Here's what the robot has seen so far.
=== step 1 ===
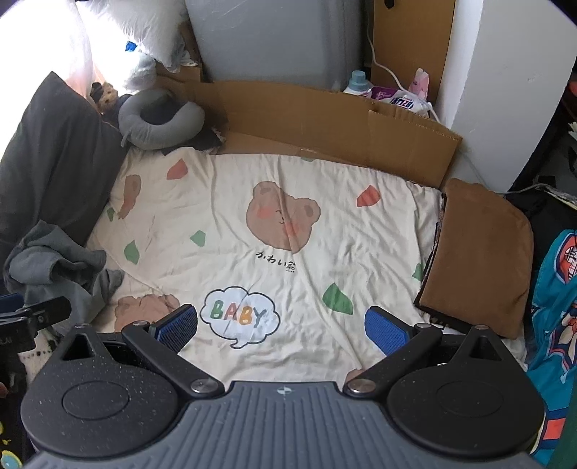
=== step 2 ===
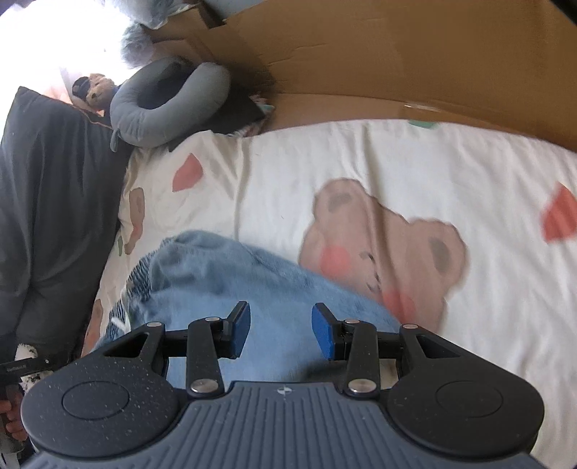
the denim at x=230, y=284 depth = 0.25 m
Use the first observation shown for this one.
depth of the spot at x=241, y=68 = 0.67 m
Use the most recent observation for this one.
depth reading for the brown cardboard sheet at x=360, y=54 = 0.33 m
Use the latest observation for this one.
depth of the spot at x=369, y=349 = 0.07 m
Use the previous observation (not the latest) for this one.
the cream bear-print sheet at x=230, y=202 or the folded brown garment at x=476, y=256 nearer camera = The folded brown garment
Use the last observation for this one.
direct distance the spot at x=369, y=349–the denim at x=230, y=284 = 0.19 m
